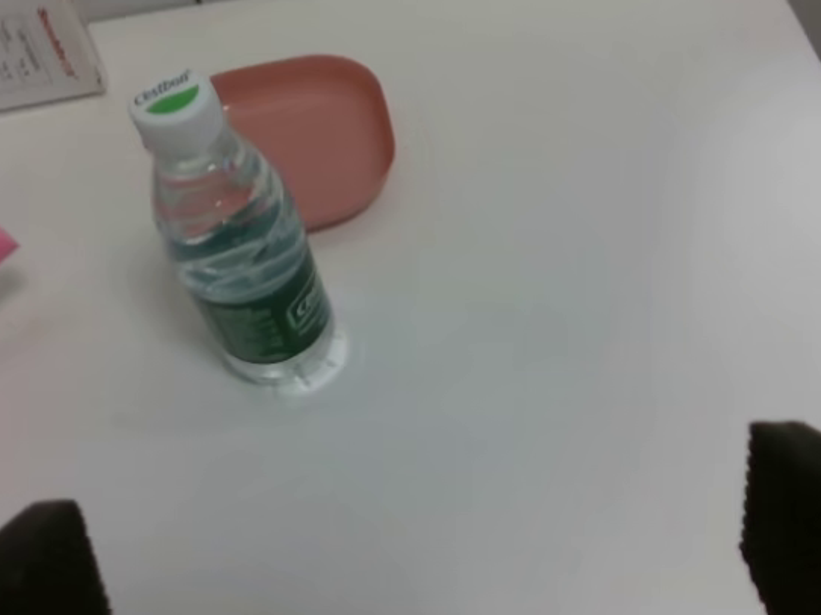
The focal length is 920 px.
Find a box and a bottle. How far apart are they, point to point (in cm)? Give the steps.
Box: pixel (11, 38), depth: about 52.4 cm
Bottle: pixel (226, 215), depth: about 34.1 cm
Offset in the image plane: about 19.8 cm
Depth offset = 52.4 - 34.1 = 18.3 cm
Straight-line distance = sqrt(offset in the image plane^2 + depth offset^2) = sqrt(19.8^2 + 18.3^2) = 27.0 cm
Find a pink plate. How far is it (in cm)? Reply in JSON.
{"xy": [314, 112], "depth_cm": 53.8}
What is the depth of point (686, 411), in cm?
39.6
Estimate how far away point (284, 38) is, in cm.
58.7
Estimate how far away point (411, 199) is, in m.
0.490
